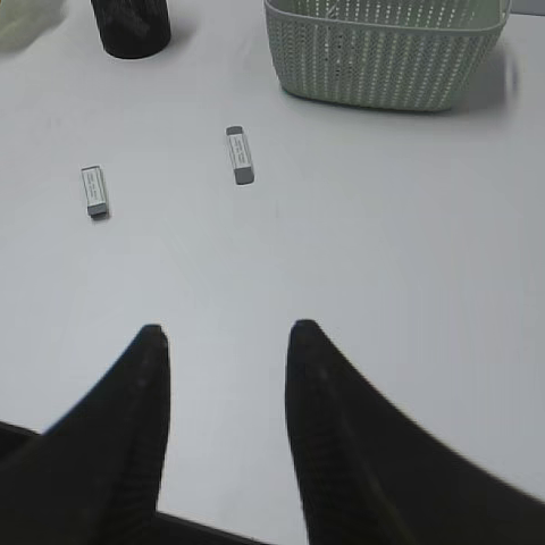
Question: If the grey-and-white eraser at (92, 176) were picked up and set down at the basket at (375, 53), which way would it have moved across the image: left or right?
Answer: right

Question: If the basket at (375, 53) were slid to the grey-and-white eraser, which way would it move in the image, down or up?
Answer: down

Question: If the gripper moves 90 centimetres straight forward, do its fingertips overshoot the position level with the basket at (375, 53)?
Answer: Yes

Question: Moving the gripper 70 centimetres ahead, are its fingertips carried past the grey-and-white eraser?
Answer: Yes

